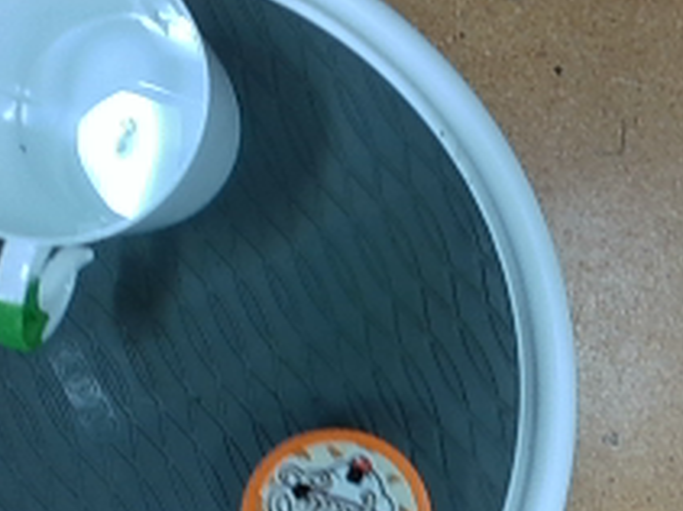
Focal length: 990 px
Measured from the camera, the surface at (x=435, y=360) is 0.305 m away.
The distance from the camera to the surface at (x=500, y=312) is 0.304 m.
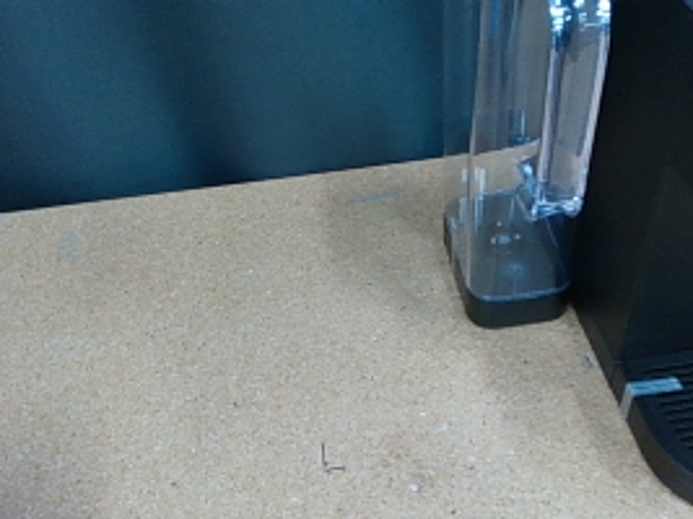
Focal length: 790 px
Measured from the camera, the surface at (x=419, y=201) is 0.690 m away.
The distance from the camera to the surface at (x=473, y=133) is 0.472 m.
